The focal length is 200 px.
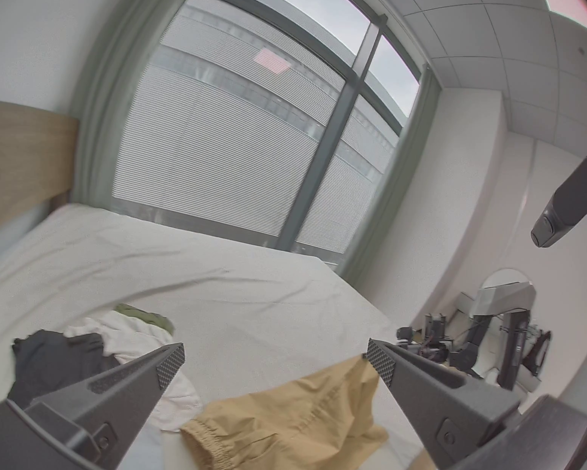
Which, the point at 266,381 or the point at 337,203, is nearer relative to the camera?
the point at 266,381

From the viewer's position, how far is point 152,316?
0.41 metres

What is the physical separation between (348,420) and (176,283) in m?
0.67

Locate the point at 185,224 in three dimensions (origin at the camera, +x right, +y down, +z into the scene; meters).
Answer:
(-0.747, -0.079, 1.245)

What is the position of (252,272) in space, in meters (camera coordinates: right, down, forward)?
(-0.211, 0.196, 1.005)

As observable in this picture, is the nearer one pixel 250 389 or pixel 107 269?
pixel 250 389

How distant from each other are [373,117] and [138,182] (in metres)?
2.07

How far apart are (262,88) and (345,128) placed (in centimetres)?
76.2

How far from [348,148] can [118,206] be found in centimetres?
183.8

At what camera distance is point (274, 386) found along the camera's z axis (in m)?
0.43

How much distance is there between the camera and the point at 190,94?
989mm

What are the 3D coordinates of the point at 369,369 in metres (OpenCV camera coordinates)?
(0.180, 0.302, 0.379)

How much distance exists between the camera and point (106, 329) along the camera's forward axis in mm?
294

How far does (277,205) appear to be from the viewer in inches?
64.54

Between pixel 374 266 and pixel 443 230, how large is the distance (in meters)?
0.81

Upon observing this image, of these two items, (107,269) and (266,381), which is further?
(107,269)

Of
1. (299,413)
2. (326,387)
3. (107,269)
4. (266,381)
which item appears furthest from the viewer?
(107,269)

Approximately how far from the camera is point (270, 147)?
141.4 cm

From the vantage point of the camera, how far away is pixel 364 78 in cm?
145.5

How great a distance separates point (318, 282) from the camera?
4.174 ft

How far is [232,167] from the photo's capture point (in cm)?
131.5

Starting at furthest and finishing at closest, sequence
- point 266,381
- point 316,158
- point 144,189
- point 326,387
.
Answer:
point 316,158 → point 144,189 → point 266,381 → point 326,387

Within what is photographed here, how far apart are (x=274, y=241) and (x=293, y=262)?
15.41 inches
